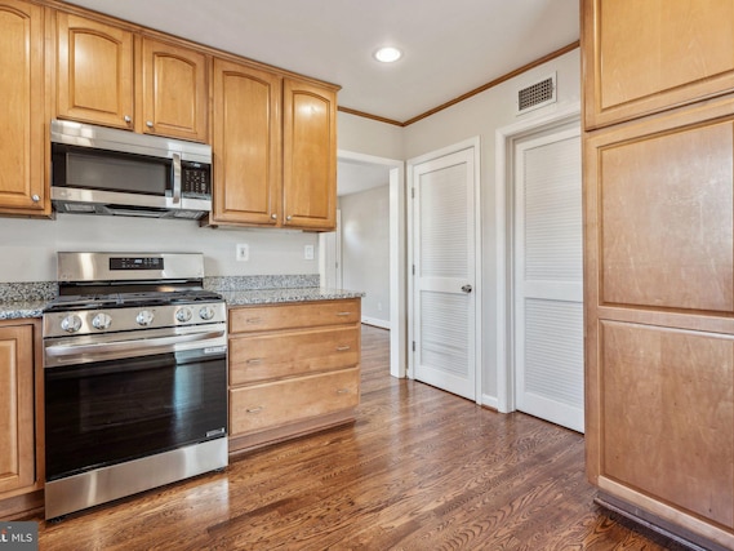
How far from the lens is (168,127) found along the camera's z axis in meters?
2.21

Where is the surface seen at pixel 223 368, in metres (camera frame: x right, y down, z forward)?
(-0.76, 0.49, 2.11)

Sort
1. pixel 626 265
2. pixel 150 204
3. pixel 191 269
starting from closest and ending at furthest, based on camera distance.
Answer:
pixel 626 265, pixel 150 204, pixel 191 269

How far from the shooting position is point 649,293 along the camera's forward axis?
156 cm

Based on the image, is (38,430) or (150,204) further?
(150,204)

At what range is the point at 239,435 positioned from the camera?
2220 millimetres

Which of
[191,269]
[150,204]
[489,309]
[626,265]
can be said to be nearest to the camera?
[626,265]

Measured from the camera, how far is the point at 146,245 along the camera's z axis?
2.42 metres

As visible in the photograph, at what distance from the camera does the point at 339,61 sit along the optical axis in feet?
8.36

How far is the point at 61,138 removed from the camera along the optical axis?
1.90 metres

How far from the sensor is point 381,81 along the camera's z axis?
286cm

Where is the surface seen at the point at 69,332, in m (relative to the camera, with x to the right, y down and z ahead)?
(-1.28, 0.24, 1.69)

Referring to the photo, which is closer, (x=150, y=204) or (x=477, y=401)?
(x=150, y=204)

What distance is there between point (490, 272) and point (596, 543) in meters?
1.76

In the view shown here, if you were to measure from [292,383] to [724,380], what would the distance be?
6.46 feet

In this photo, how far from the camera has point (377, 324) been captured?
6570mm

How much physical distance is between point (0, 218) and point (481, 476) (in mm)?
2812

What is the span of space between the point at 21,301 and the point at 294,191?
1606mm

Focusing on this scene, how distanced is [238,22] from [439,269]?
2243 millimetres

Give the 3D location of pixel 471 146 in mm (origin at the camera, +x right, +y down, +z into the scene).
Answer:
(797, -986, 3063)

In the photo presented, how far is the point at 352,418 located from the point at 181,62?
7.96 ft

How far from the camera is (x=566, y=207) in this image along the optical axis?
2.58 m

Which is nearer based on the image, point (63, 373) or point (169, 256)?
point (63, 373)
